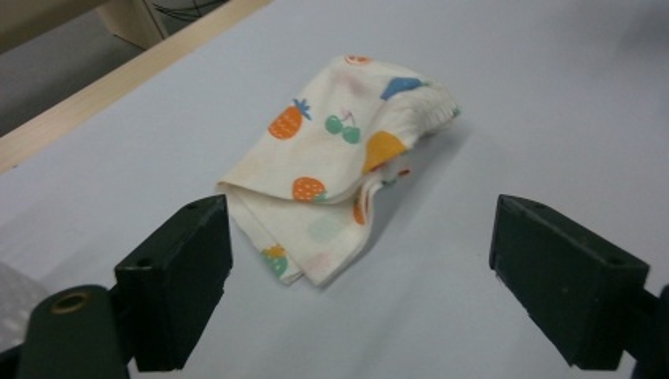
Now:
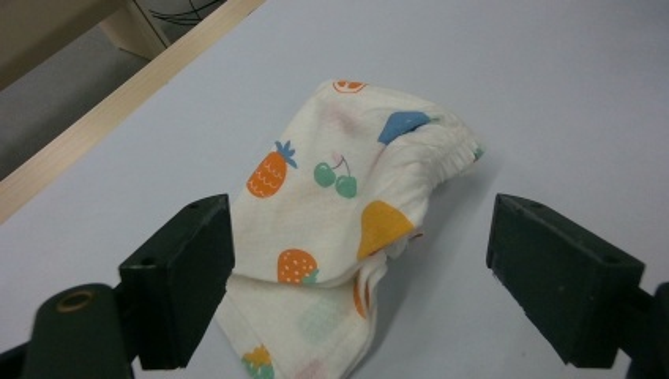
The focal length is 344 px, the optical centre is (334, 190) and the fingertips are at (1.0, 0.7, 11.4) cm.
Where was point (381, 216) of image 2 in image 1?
[382, 140]
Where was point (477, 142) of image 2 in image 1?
[455, 104]
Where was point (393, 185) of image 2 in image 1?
[393, 121]
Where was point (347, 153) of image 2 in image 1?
[354, 110]
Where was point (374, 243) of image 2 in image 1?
[376, 160]
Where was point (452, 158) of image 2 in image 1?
[436, 112]
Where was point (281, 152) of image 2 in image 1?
[298, 107]
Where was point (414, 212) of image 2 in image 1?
[407, 139]
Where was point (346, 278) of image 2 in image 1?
[349, 194]
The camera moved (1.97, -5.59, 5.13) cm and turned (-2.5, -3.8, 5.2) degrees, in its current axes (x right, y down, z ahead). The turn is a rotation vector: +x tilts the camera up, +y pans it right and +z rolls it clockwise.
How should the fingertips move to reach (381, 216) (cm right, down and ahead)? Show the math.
Match in image 1: (382, 140)
Lens distortion: small
Corrected for the turn = (382, 140) rotated by (2.5, 3.8, -5.2) degrees = (400, 119)
Shift in y = 119 - 216 = -97 px
Pixels from centre = 119 - 190 = -71 px
Depth = (focal length * move down - pixels from centre * move ahead) / shift = (344 * (-5.59) - (-71) * 5.13) / (-97) = (-1922.96 - (-364.23)) / (-97) = -1558.73 / (-97) = 16.1 cm
Right of the camera = (x - centre x) * depth / focal length = (381 - 334) * 16.1 / 344 = 2.2 cm
Down from the camera = (y - centre y) * depth / focal length = (216 - 190) * 16.1 / 344 = 1.2 cm
Offset = (right, down, depth) - fingertips = (2.2, 1.2, 16.1) - (1.0, 0.7, 11.4) = (1.2, 0.5, 4.7) cm
Between the fingers? no
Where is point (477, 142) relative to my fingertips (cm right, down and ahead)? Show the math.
Match in image 1: (455, 104)
Lens distortion: small
Corrected for the turn = (455, 104) rotated by (2.5, 3.8, -5.2) degrees = (474, 73)
Shift in y = 73 - 142 = -69 px
Pixels from centre = 73 - 190 = -117 px
Depth = (focal length * move down - pixels from centre * move ahead) / shift = (344 * (-5.59) - (-117) * 5.13) / (-69) = (-1922.96 - (-600.21)) / (-69) = -1322.75 / (-69) = 19.2 cm
Right of the camera = (x - centre x) * depth / focal length = (477 - 334) * 19.2 / 344 = 8.0 cm
Down from the camera = (y - centre y) * depth / focal length = (142 - 190) * 19.2 / 344 = -2.7 cm
Offset = (right, down, depth) - fingertips = (8.0, -2.7, 19.2) - (1.0, 0.7, 11.4) = (7.0, -3.4, 7.8) cm
Between the fingers? no
